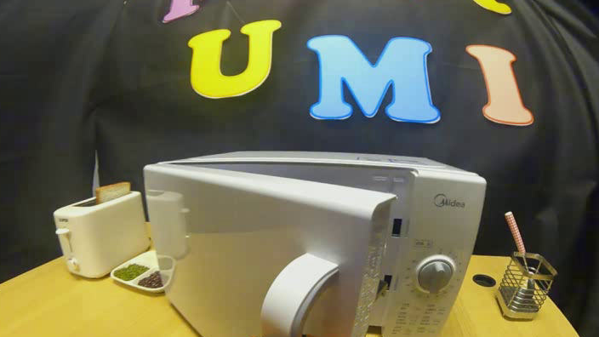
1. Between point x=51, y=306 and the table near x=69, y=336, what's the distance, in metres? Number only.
0.123
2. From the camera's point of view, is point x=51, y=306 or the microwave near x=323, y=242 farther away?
point x=51, y=306
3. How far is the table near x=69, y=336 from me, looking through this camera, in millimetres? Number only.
217
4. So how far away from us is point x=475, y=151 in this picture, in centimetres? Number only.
62.5
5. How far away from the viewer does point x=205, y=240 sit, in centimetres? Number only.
21.0
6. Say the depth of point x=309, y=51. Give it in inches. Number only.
28.9
